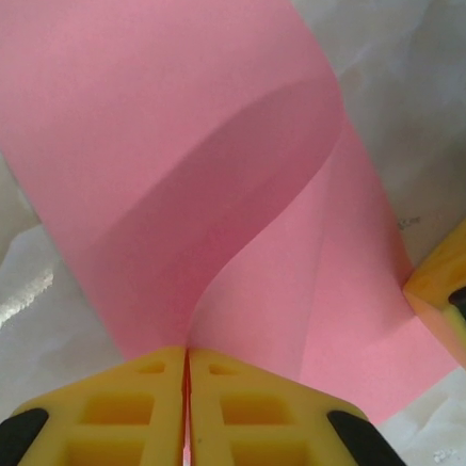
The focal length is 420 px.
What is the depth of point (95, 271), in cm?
12.6
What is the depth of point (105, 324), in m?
0.127
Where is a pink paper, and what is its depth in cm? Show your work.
Pixel: (155, 95)
Opposite edges: (53, 239), (333, 73)
Size in the image = sqrt((333 - 53)^2 + (239 - 73)^2) = 326 px
Actual size ≈ 9.9 cm
Distance from the camera = focal length * actual size / size in the image = 420 * 9.9 / 326 = 12.8 cm
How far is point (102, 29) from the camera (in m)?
0.121
